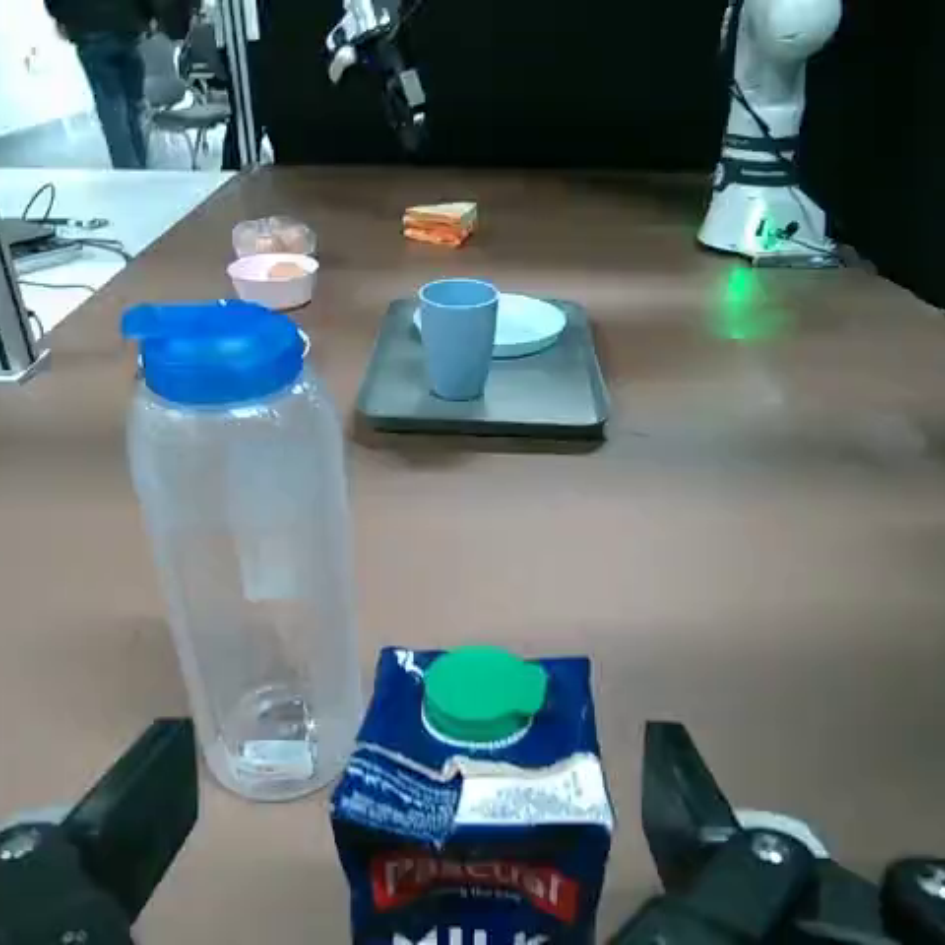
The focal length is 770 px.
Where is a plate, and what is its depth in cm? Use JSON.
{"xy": [528, 323], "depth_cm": 89.9}
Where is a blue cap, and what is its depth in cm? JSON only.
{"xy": [209, 353], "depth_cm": 28.3}
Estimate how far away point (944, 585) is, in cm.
56.1
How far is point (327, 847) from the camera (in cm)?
38.2
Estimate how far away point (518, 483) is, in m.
0.668
